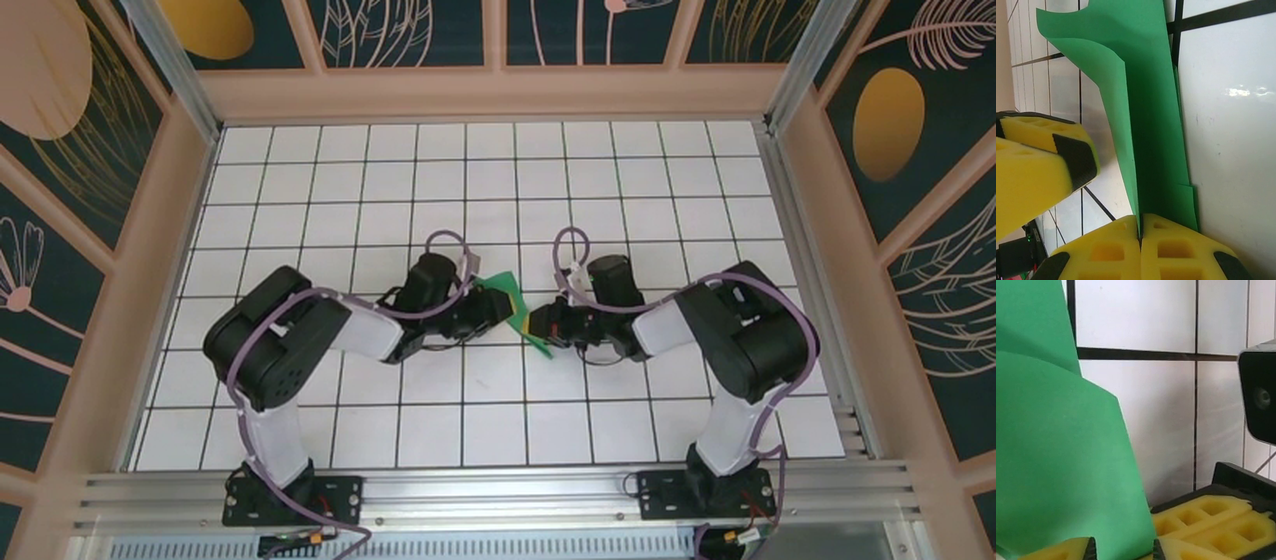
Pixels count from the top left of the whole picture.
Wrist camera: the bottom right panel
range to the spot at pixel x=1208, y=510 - 5.9 inches
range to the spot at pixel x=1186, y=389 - 7.5 inches
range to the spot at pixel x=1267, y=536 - 4.9 inches
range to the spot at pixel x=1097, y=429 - 4.0 inches
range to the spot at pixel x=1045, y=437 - 3.6 inches
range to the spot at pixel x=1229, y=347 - 9.7 inches
